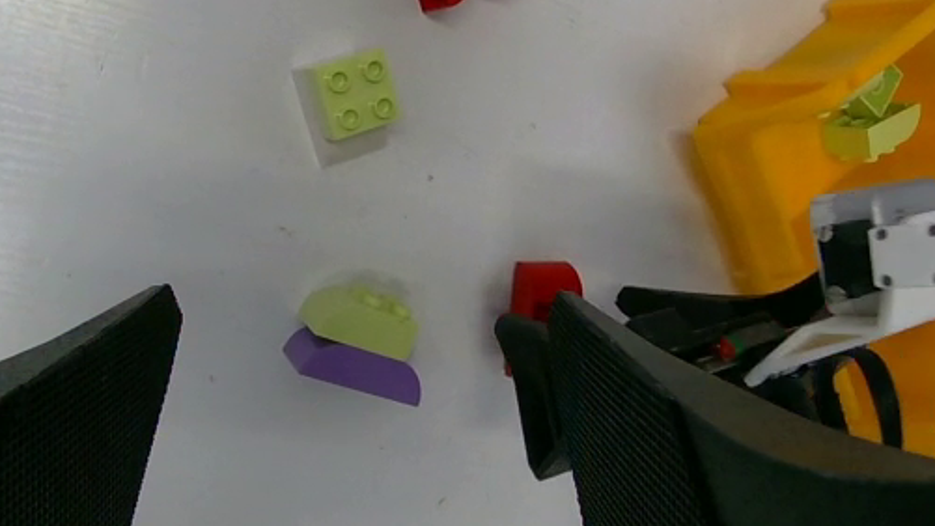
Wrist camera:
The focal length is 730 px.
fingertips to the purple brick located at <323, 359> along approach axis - 3.0 in
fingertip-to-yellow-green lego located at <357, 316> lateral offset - Left: 0.4 in
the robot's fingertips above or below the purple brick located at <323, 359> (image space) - Above
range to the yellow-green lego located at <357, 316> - 13.0 in
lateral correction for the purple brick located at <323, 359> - Left
